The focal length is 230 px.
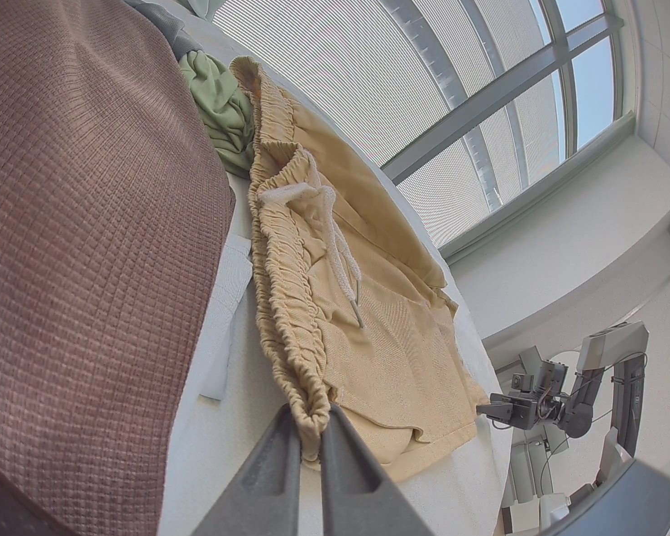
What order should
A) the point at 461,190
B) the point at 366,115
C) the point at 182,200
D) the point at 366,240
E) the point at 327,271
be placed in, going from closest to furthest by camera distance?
the point at 182,200 → the point at 327,271 → the point at 366,240 → the point at 366,115 → the point at 461,190

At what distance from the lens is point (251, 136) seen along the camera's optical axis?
0.529 ft

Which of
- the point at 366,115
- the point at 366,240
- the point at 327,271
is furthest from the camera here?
the point at 366,115

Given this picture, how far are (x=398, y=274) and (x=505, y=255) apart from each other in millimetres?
2119

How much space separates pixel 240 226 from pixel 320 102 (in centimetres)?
123.0

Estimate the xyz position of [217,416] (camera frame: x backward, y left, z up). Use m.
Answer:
(-0.067, 0.041, -0.053)

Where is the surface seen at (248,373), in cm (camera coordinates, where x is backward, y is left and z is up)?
(-8.8, 3.6, -4.5)

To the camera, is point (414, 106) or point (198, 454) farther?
point (414, 106)

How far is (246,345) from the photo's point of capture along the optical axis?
0.095 meters

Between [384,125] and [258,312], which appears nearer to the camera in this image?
[258,312]

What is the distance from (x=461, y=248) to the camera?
78.41 inches

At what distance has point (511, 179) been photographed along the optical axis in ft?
5.424

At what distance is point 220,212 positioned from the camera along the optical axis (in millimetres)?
100

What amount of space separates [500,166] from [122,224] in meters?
2.137

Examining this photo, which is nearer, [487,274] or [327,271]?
[327,271]

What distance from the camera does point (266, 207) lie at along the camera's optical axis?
0.410ft

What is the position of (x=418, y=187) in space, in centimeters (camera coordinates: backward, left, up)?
(-155.3, -57.7, 55.6)

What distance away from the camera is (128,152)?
5.7 cm

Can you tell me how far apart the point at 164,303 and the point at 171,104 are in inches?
4.29

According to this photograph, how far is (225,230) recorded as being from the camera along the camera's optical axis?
0.099 metres

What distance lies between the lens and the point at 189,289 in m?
0.068

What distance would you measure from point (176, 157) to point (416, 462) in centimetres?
22.2

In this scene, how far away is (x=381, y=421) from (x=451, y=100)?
5.557ft
